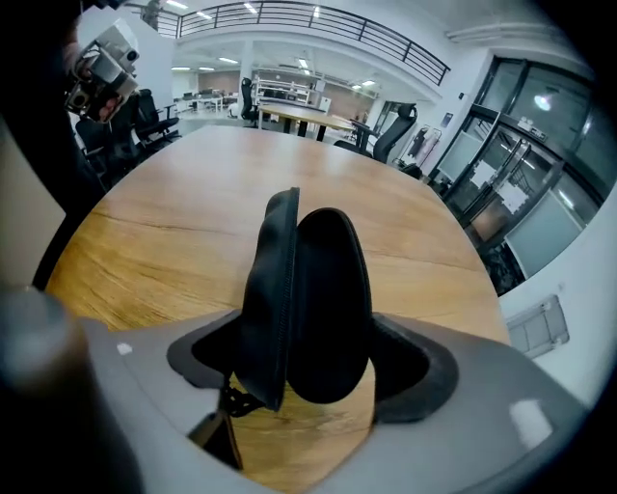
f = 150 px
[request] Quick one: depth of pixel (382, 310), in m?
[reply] 0.137
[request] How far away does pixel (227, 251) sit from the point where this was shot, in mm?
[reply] 140
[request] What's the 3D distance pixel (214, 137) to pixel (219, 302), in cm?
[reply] 46.9
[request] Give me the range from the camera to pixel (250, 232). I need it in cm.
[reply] 16.2
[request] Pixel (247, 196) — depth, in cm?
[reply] 19.9
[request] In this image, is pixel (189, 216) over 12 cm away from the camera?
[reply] Yes.
